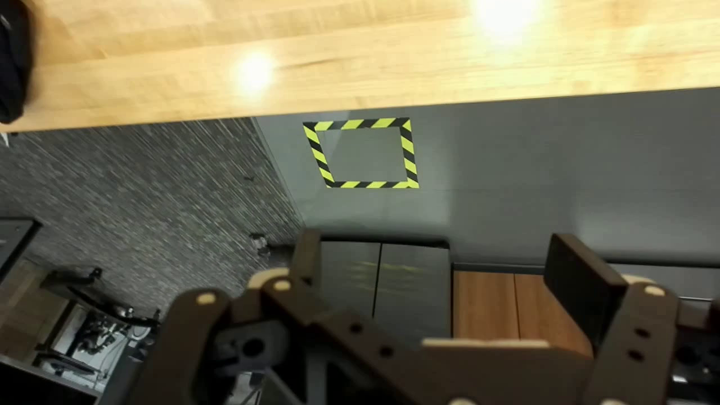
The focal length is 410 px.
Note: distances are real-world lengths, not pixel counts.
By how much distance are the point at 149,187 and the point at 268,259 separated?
0.916 m

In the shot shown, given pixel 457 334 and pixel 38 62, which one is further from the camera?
pixel 457 334

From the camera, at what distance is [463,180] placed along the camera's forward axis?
6.228 ft

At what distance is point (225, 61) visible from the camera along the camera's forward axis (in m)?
0.446

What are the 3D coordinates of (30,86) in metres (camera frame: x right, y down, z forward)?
(-0.411, -0.145, 0.514)

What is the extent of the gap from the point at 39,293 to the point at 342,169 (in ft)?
11.375

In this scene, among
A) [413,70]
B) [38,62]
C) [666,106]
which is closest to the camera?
[413,70]

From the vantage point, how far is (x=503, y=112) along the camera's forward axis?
156.8 cm

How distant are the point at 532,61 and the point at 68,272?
14.625 feet

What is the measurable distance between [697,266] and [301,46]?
96.94 inches

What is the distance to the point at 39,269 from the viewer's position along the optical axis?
3.751 meters

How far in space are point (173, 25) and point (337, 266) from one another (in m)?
2.057

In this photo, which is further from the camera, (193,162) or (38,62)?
(193,162)

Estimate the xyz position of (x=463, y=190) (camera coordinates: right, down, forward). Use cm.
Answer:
(48.7, -5.7, 194.6)

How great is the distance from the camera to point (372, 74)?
43.3 centimetres

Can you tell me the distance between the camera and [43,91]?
0.520 m

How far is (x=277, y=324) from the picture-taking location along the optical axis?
10.9cm

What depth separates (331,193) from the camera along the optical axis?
2.180 meters

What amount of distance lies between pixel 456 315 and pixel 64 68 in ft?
6.772

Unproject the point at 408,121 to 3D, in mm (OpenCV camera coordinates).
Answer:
(195, -333, 1690)

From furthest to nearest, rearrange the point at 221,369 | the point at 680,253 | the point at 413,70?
the point at 680,253 > the point at 413,70 > the point at 221,369

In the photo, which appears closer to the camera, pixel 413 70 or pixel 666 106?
pixel 413 70

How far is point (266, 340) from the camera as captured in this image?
113 mm
